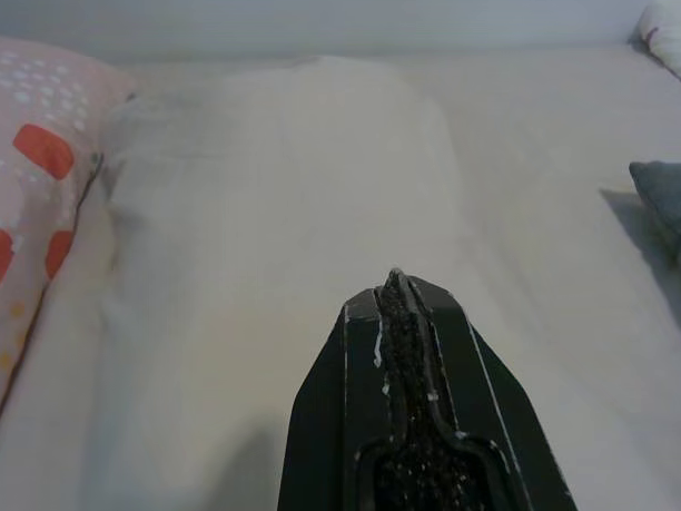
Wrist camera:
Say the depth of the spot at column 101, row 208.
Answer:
21.9 inches
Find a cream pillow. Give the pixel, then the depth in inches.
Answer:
column 279, row 219, 11.6 inches
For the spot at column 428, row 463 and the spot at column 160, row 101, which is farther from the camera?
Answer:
the spot at column 160, row 101
